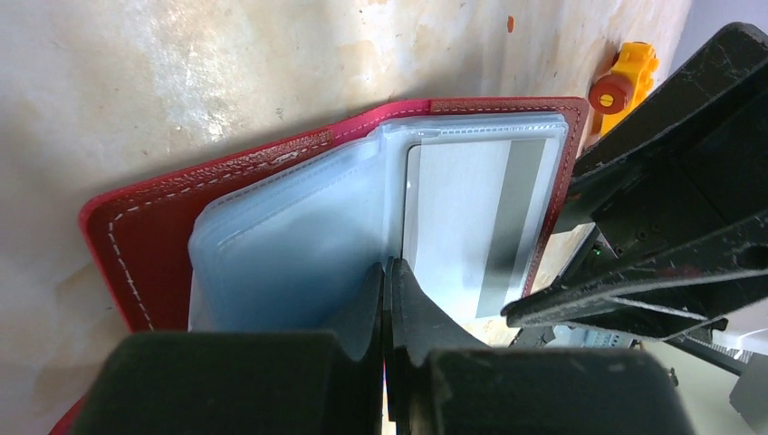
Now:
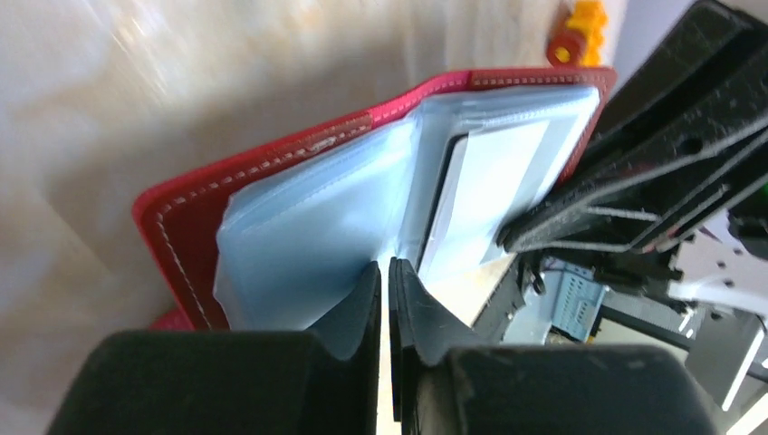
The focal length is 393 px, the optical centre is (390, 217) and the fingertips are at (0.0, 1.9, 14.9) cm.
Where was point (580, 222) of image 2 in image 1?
[604, 306]
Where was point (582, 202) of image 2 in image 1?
[607, 293]
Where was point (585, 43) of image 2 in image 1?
[632, 89]
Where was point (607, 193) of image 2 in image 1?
[639, 290]
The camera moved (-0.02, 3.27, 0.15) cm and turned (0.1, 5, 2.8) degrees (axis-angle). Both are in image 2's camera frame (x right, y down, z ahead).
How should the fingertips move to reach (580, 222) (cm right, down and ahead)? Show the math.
Same point in image 1: (604, 306)
Lens distortion: small
Corrected for the turn = (604, 306) rotated by (-0.1, -5, -2.8) degrees = (565, 294)
Shift in y = 294 - 222 = 72 px
Pixels from centre = 294 - 217 = 77 px
Depth = (focal length * move down - pixels from centre * move ahead) / shift = (393 * 3.27 - 77 * 0.15) / 72 = (1285.11 - 11.55) / 72 = 1273.56 / 72 = 17.7 cm
Right of the camera = (x - centre x) * depth / focal length = (580 - 390) * 17.7 / 393 = 8.6 cm
Down from the camera = (y - centre y) * depth / focal length = (222 - 217) * 17.7 / 393 = 0.2 cm
From the fingertips = (right, down, depth) - fingertips = (8.6, 0.2, 17.7) - (0.0, 1.9, 14.9) = (8.6, -1.7, 2.8) cm
If I closed now, would that point be between the fingertips? no
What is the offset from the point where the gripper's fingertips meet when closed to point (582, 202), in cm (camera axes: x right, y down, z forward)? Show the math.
Same point in image 1: (607, 293)
Lens distortion: small
Corrected for the turn = (607, 293) rotated by (-0.1, -5, -2.8) degrees = (568, 281)
Shift in y = 281 - 202 = 79 px
Pixels from centre = 281 - 217 = 64 px
Depth = (focal length * move down - pixels from centre * move ahead) / shift = (393 * 3.27 - 64 * 0.15) / 79 = (1285.11 - 9.6) / 79 = 1275.51 / 79 = 16.1 cm
Right of the camera = (x - centre x) * depth / focal length = (582 - 390) * 16.1 / 393 = 7.9 cm
Down from the camera = (y - centre y) * depth / focal length = (202 - 217) * 16.1 / 393 = -0.6 cm
From the fingertips = (right, down, depth) - fingertips = (7.9, -0.6, 16.1) - (0.0, 1.9, 14.9) = (7.9, -2.5, 1.2) cm
If I closed now, would that point be between the fingertips? no
